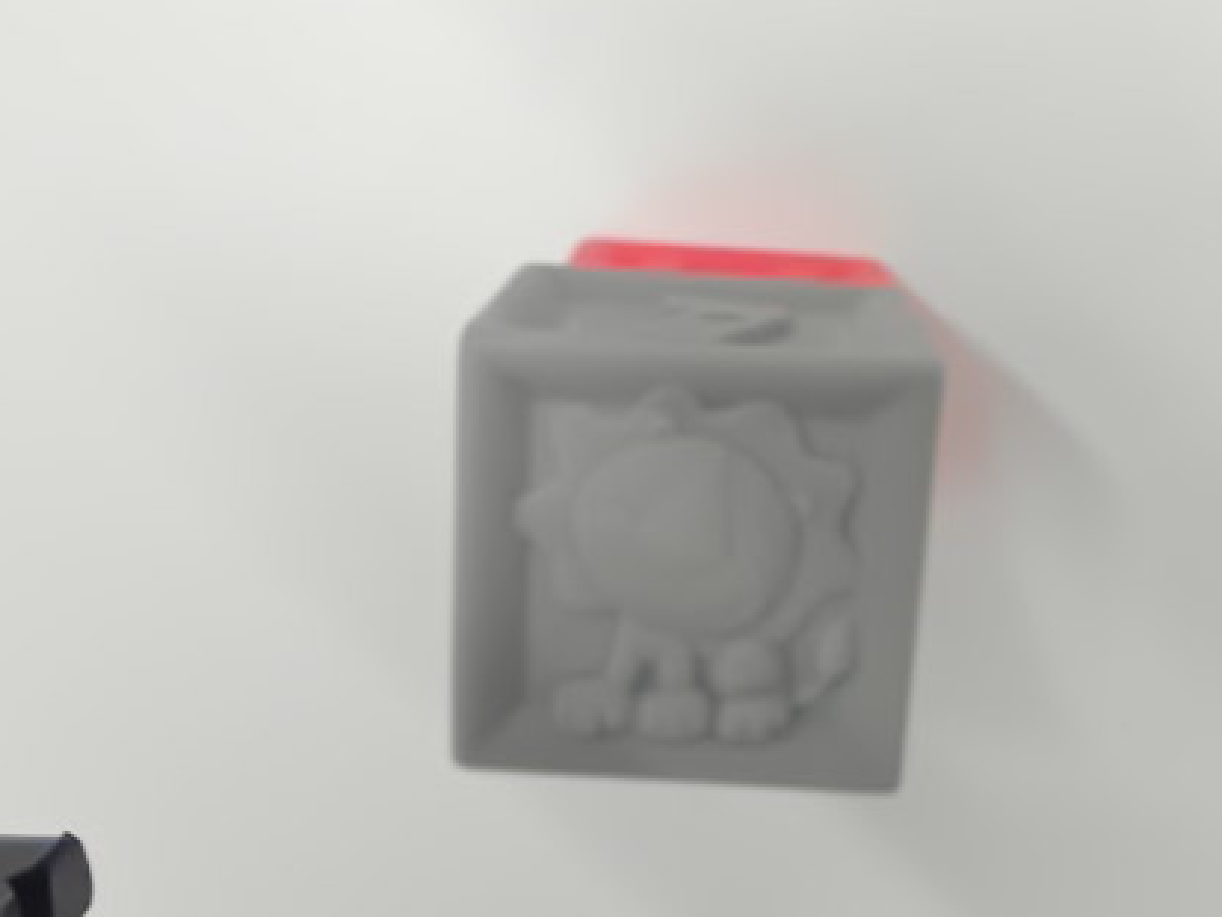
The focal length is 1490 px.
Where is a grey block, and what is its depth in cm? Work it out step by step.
Position in the image: (699, 454)
Endpoints: (459, 514), (923, 541)
Span in the image = sqrt((923 - 459)^2 + (541 - 514)^2) = 465 px
True span: about 5.3 cm
Distance = focal length * true span / span in the image = 1490 * 5.3 / 465 = 17.0 cm
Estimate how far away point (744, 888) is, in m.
0.302
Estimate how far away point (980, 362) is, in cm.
27.3
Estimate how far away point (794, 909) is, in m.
0.303
